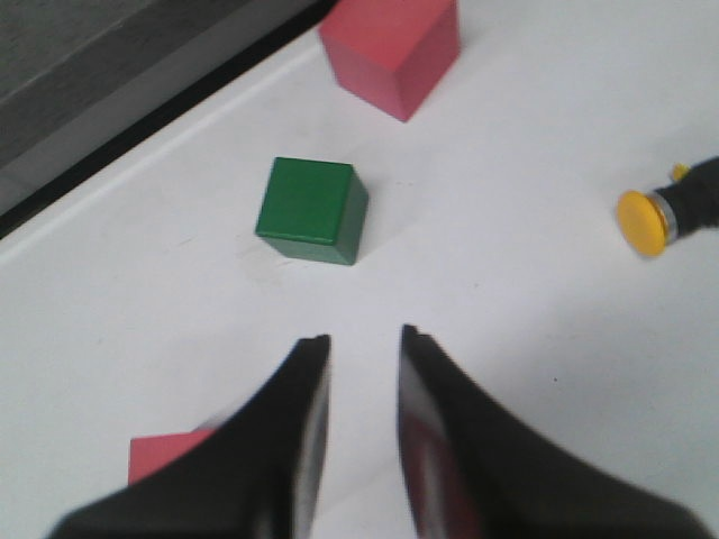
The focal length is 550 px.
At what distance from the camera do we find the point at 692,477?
0.27 meters

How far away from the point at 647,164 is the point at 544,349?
0.12 meters

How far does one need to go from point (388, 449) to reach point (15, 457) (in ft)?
0.81

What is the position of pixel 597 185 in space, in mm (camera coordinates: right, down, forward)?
(138, -34, 323)

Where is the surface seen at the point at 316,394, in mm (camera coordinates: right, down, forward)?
(-7, 25, 93)

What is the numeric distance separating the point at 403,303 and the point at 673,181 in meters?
0.17

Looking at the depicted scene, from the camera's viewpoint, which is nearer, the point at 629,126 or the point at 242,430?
the point at 242,430

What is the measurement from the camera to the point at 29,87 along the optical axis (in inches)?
12.52

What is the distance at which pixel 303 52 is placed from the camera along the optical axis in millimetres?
398

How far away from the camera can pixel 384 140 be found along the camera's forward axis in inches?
14.28

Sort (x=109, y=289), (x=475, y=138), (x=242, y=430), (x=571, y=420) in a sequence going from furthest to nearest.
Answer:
1. (x=109, y=289)
2. (x=475, y=138)
3. (x=571, y=420)
4. (x=242, y=430)

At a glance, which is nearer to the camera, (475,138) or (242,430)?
(242,430)

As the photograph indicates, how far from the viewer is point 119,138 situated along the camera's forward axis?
411 millimetres

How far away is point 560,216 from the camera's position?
1.059 ft

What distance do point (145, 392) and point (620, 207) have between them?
0.996 feet

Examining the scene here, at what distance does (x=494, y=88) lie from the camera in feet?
1.17

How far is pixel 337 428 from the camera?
318 mm

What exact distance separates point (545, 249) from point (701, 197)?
80 mm

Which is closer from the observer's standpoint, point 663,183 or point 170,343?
point 663,183

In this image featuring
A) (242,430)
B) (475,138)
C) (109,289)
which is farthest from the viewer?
(109,289)

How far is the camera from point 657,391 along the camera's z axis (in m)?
0.28

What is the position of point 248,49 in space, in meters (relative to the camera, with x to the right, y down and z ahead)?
(-0.081, -0.142, 0.404)

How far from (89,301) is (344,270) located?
0.18m
